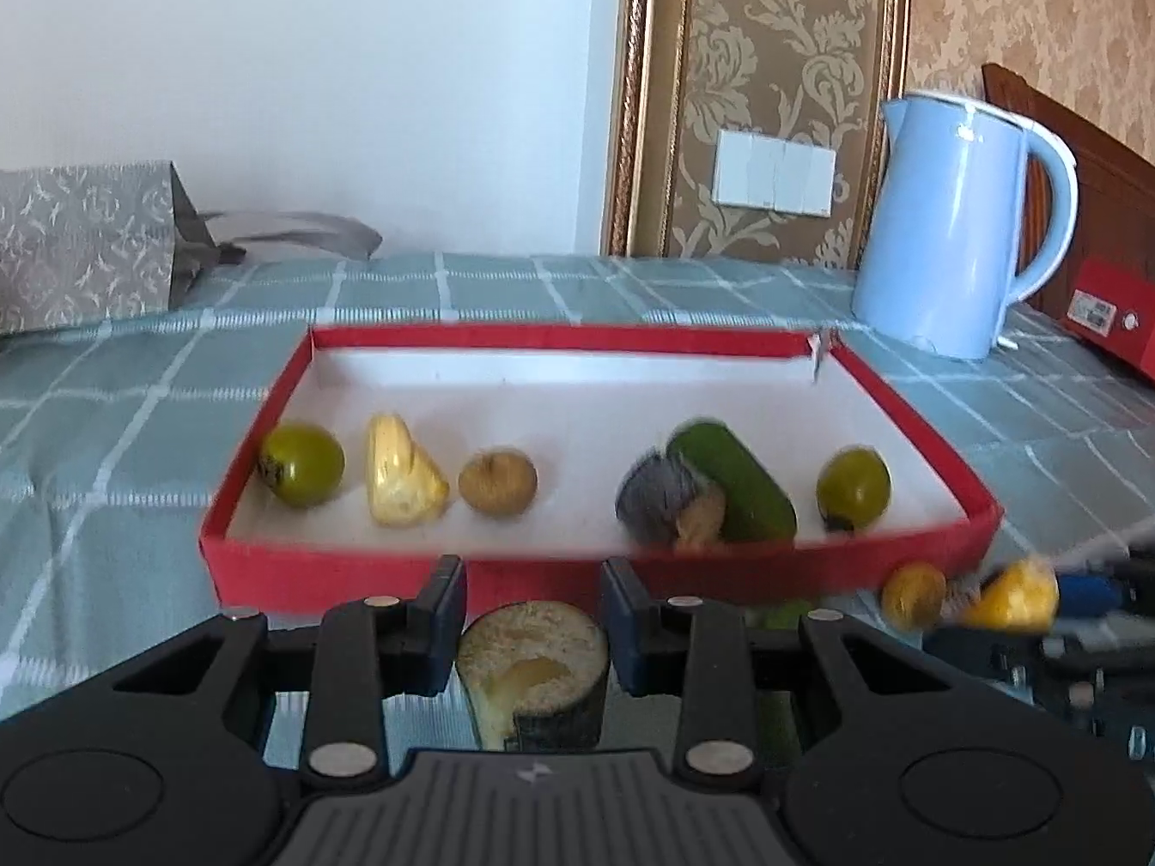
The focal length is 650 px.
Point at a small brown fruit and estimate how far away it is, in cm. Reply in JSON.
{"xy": [498, 482], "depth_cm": 24.3}
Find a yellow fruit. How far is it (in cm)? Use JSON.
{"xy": [914, 590], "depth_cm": 20.0}
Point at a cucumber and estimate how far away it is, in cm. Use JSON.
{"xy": [761, 513], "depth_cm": 23.4}
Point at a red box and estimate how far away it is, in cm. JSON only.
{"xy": [260, 572], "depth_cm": 18.9}
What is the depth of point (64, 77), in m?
0.55
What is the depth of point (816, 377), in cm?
38.5
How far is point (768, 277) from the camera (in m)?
0.61
